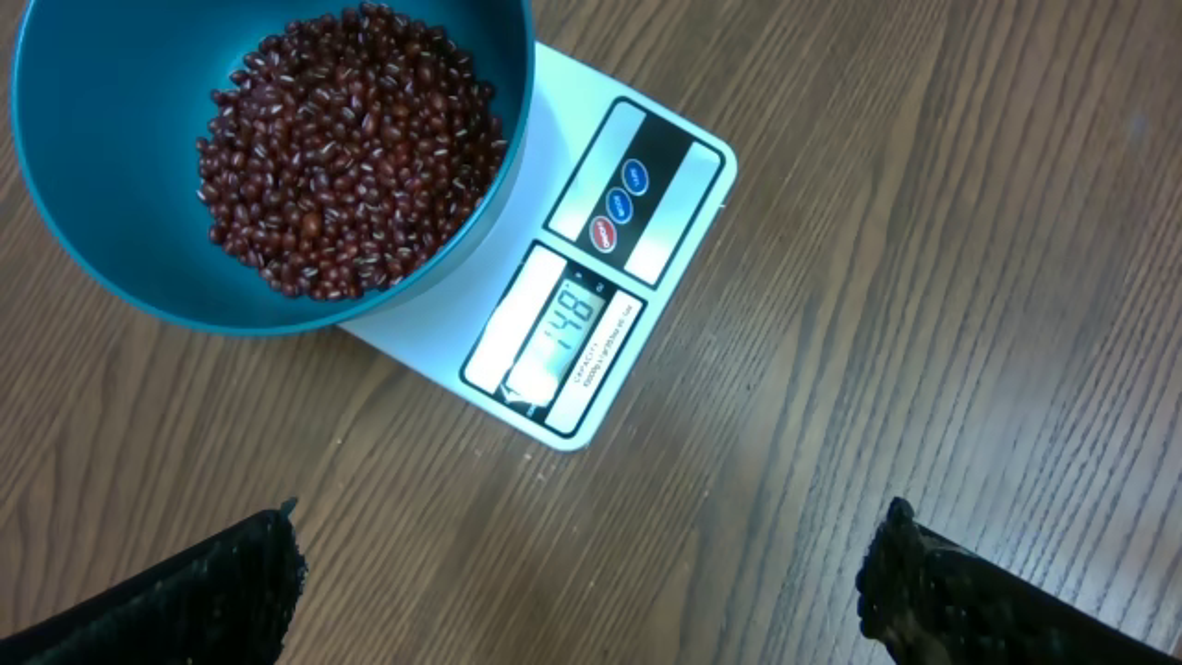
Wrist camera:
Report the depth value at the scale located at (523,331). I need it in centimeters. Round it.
Approximately 25 cm.
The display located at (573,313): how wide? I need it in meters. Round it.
Approximately 0.02 m.
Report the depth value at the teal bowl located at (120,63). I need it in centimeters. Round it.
It's about 21 cm away.
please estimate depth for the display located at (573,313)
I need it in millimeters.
Close to 254 mm.
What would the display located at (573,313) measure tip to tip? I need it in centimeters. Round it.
Maybe 5 cm.
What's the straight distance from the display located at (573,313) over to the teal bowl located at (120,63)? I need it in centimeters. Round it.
Somewhere around 19 cm.
